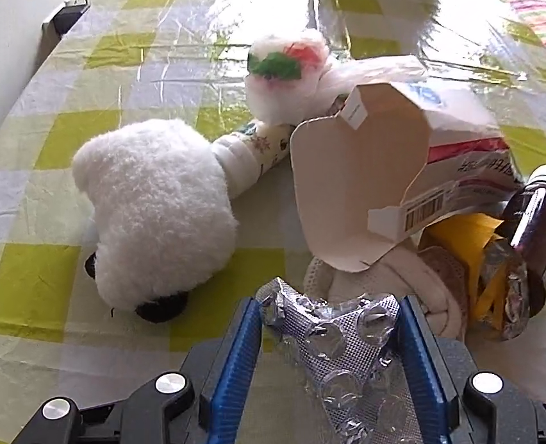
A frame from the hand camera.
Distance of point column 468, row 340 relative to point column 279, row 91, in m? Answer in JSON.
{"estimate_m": 0.155}

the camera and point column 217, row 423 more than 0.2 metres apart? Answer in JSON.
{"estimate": false}

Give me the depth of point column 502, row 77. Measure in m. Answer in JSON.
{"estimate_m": 0.318}

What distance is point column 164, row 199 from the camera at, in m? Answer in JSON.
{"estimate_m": 0.164}

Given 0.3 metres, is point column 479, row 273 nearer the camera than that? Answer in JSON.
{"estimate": true}

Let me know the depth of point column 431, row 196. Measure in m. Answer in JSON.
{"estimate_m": 0.160}

